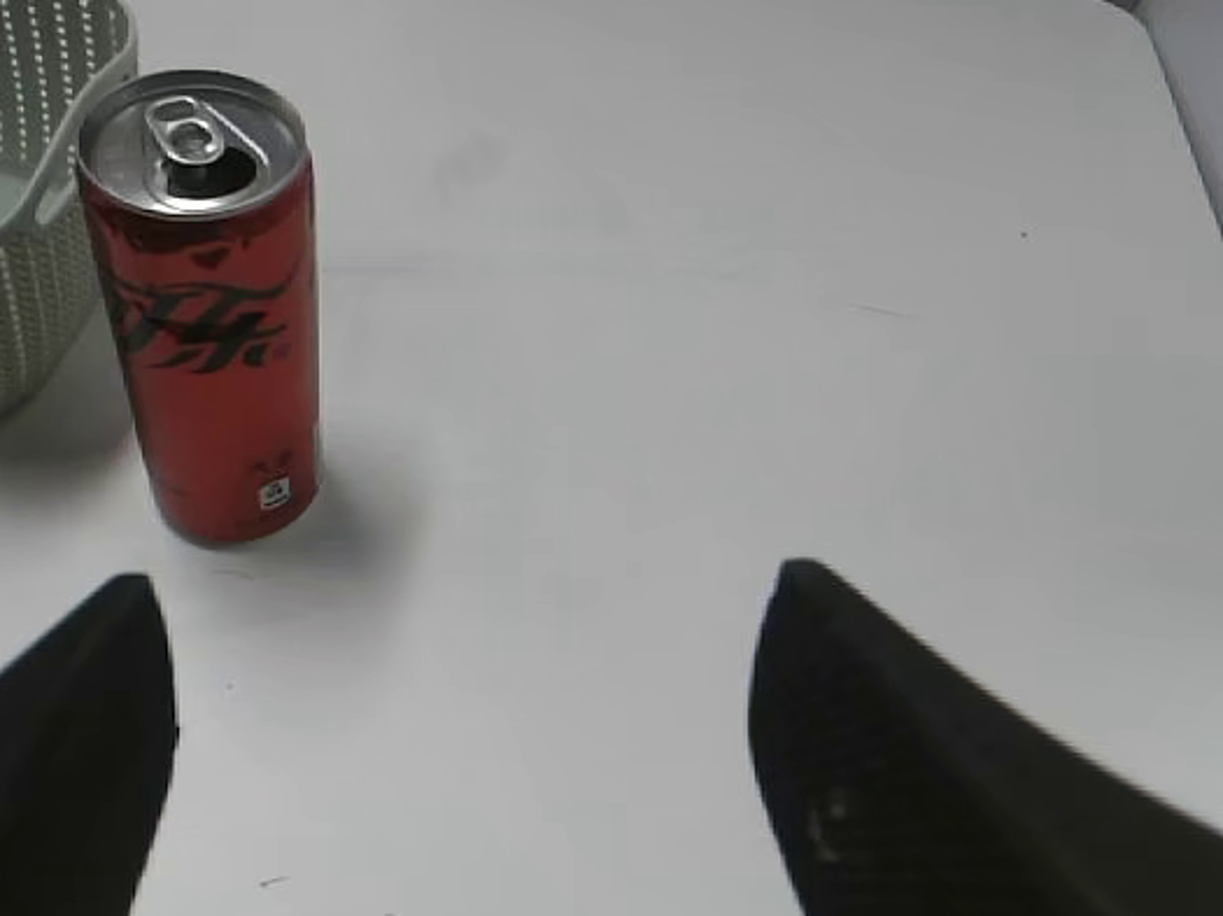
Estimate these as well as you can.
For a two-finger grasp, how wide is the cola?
approx. 0.053 m
